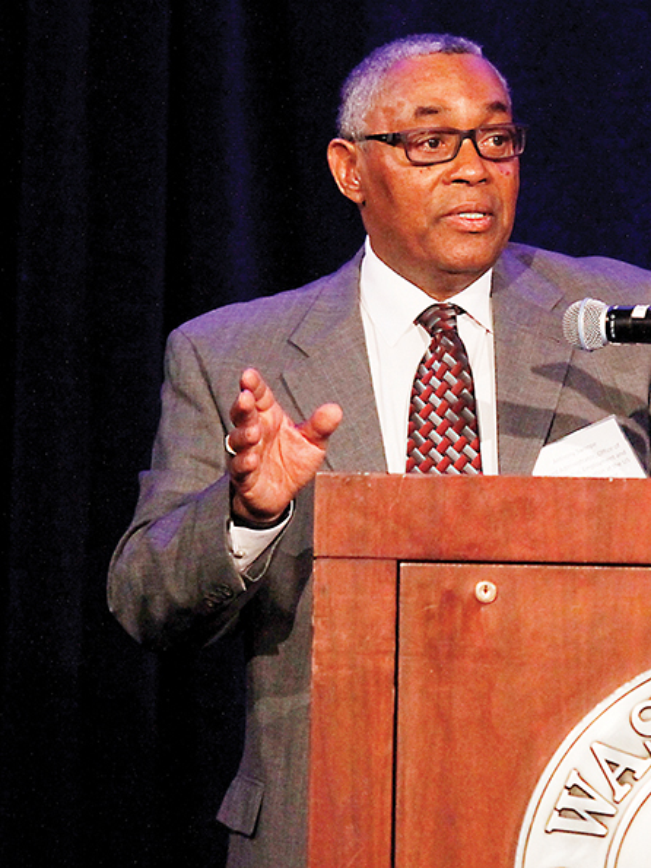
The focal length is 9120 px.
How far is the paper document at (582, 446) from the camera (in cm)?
991.6
